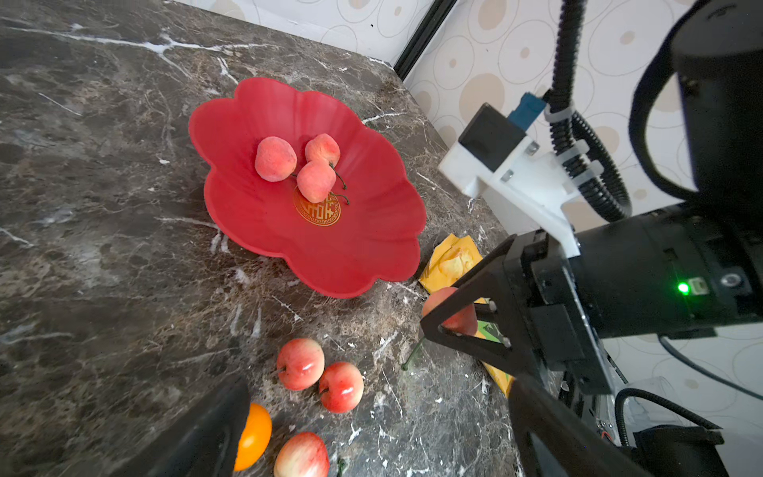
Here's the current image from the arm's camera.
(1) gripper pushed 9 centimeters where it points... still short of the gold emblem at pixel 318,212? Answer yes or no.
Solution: yes
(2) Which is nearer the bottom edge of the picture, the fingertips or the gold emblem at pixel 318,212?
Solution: the fingertips
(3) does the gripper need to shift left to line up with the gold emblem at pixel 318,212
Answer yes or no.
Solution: yes
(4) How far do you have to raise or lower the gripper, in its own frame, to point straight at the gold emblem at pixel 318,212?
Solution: 2.9 centimeters down
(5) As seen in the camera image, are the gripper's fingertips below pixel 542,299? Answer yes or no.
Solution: yes
